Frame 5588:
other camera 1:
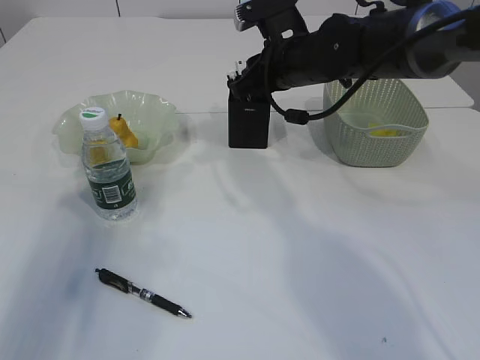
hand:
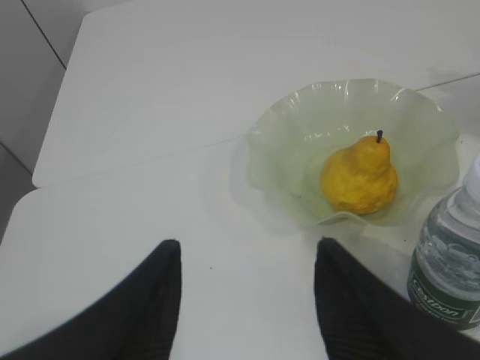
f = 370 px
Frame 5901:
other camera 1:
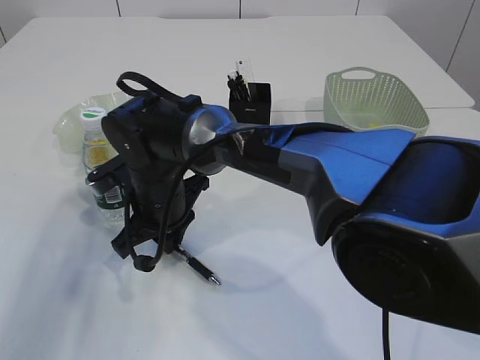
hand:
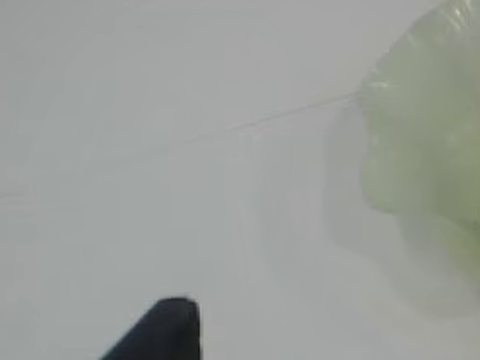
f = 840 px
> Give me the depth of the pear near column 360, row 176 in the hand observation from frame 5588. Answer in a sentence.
The range from the camera to the pear near column 360, row 176 in the hand observation from frame 5588 is 346mm.
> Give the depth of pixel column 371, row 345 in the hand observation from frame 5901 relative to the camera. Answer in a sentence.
The estimated depth of pixel column 371, row 345 in the hand observation from frame 5901 from the camera is 393mm.
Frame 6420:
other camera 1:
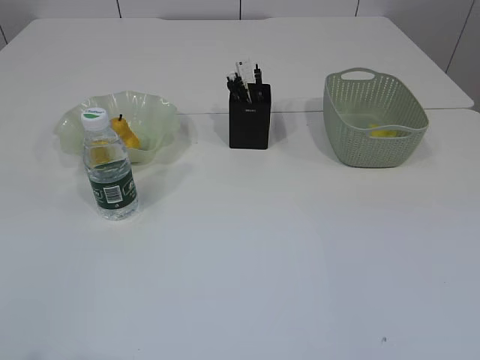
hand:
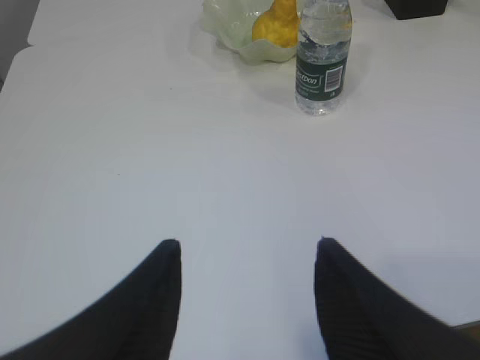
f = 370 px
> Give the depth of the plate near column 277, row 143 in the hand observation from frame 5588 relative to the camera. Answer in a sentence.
The z-distance from the camera to the plate near column 277, row 143 in the hand observation from frame 5588 is 448mm.
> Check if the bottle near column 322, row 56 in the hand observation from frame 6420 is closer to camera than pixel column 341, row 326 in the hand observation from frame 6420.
No.
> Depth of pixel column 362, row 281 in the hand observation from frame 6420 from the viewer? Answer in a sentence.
The estimated depth of pixel column 362, row 281 in the hand observation from frame 6420 from the camera is 91mm.
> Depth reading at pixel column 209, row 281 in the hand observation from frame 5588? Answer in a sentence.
Along the camera's viewing axis, pixel column 209, row 281 in the hand observation from frame 5588 is 373mm out.
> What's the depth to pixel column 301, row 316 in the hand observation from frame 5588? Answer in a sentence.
Pixel column 301, row 316 in the hand observation from frame 5588 lies at roughly 331mm from the camera.
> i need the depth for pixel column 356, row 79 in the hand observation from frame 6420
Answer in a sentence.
Along the camera's viewing axis, pixel column 356, row 79 in the hand observation from frame 6420 is 513mm out.
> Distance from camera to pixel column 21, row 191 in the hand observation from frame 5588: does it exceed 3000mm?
No.
